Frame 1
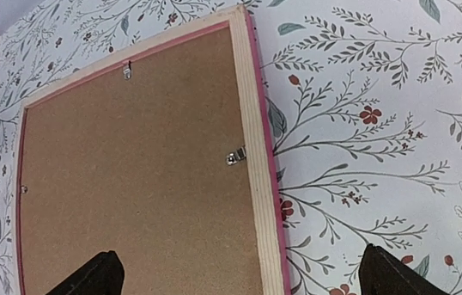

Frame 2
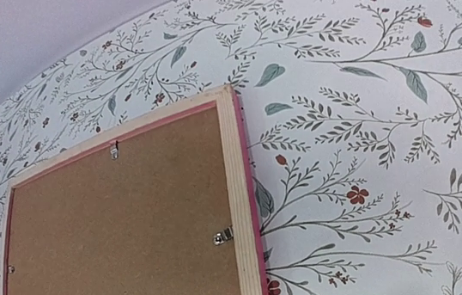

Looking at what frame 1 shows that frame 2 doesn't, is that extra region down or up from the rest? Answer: down
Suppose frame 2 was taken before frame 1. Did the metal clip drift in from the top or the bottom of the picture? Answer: the bottom
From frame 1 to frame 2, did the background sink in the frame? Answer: yes
